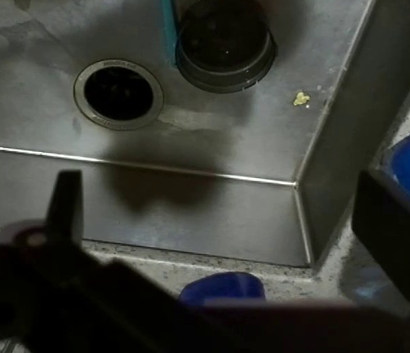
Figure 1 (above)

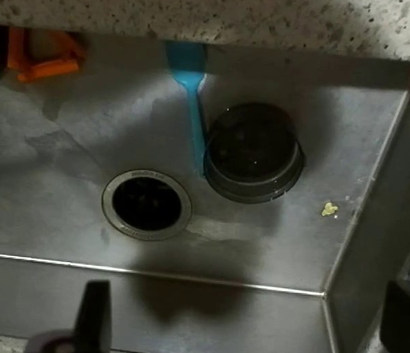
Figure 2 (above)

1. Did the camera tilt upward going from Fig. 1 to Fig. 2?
yes
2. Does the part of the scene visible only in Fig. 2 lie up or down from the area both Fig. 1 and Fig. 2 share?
up
